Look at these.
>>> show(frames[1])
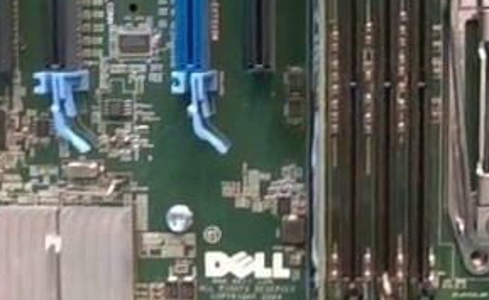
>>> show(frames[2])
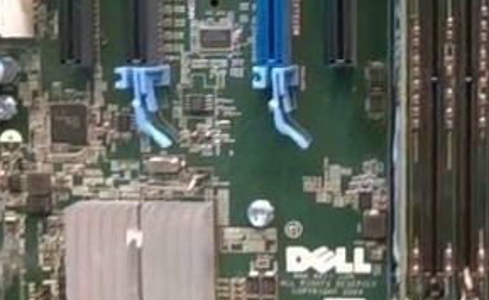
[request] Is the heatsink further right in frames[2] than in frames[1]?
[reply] yes
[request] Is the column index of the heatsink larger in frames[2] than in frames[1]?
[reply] yes
